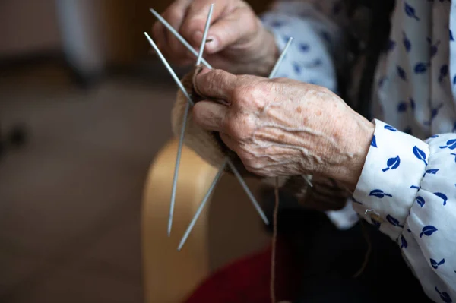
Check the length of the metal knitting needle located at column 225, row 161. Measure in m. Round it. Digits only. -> 0.21
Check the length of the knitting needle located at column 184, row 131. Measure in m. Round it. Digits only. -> 0.20
